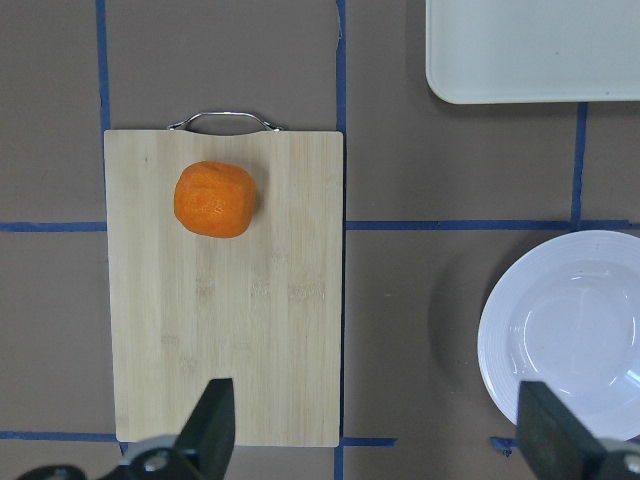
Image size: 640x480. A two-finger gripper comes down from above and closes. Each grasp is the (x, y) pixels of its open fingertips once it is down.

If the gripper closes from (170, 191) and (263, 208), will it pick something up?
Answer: Yes

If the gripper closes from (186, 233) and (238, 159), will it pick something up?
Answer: Yes

